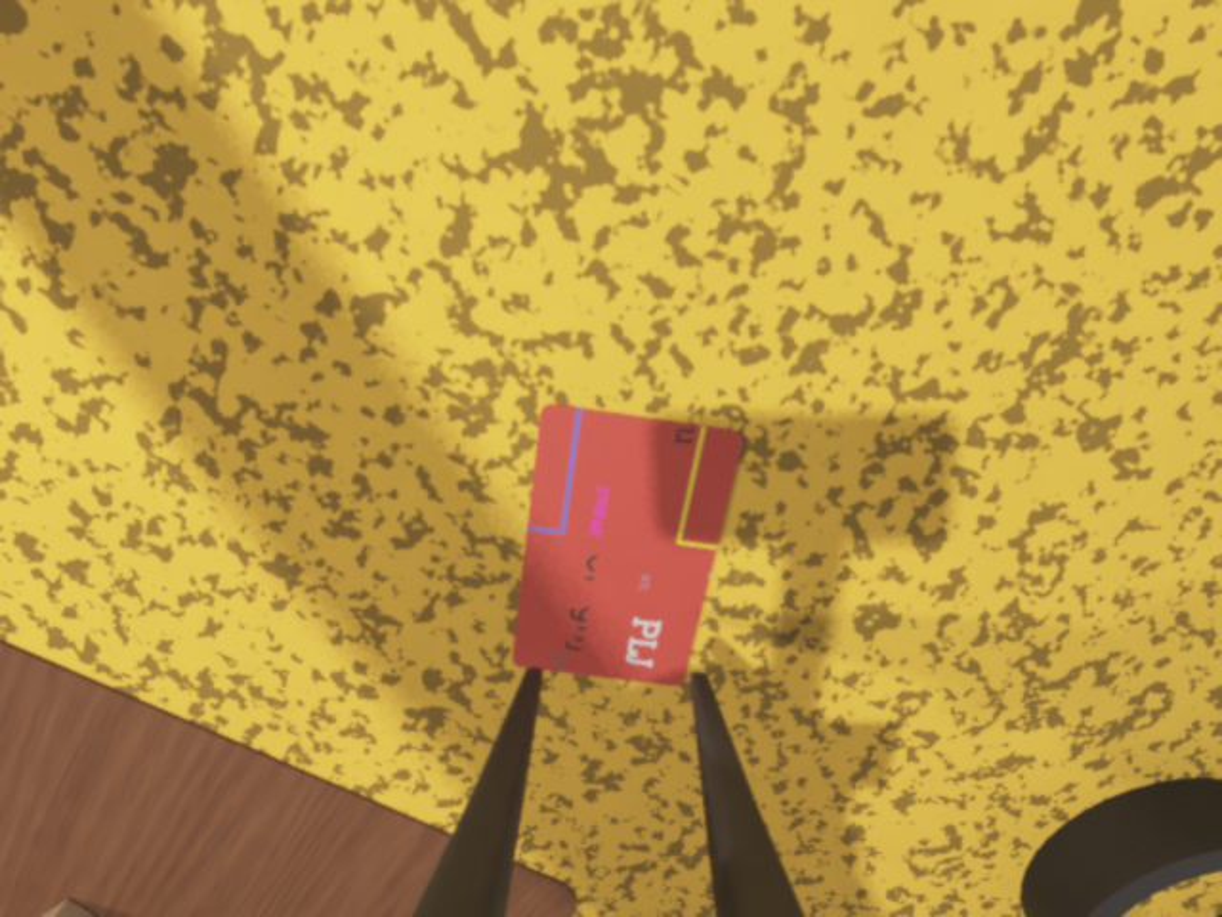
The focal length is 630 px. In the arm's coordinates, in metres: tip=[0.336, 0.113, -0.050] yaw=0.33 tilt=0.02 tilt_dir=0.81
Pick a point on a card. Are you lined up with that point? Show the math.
Card: pixel (621, 543)
Where the gripper would land: (615, 591)
Error right in the image ≈ 0.001 m
Error up in the image ≈ 0.015 m
Image right, in the arm's axes = (cos(yaw), sin(yaw)) = (cos(0.33), sin(0.33)) = (0.946, 0.324)
Image up, in the arm's axes = (-sin(yaw), cos(yaw)) = (-0.324, 0.946)
Move = error right × image right + error up × image up = 0.001 × (0.946, 0.324) + 0.015 × (-0.324, 0.946) = (-0.004, 0.015) m
Target = tip + move = (0.336, 0.113) + (-0.004, 0.015) = (0.332, 0.128) m
Length of the move = √((-0.004)² + 0.015²) = 0.016 m
Lined up (within 0.02 m)? 0.016 < 0.02, so yes
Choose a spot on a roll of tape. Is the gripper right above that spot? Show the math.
Roll of tape: pixel (1127, 851)
Where the gripper would land: (615, 591)
Error right in the image ≈ 0.166 m
Error up in the image ≈ -0.085 m
Image right, in the arm's axes = (cos(yaw), sin(yaw)) = (cos(0.33), sin(0.33)) = (0.946, 0.324)
Image up, in the arm's axes = (-sin(yaw), cos(yaw)) = (-0.324, 0.946)
Move = error right × image right + error up × image up = 0.166 × (0.946, 0.324) + (-0.085) × (-0.324, 0.946) = (0.185, -0.027) m
Target = tip + move = (0.336, 0.113) + (0.185, -0.027) = (0.521, 0.086) m
Length of the move = √(0.185² + (-0.027)²) = 0.187 m
Lined up (within 0.02 m)? 0.187 ≥ 0.02, so no
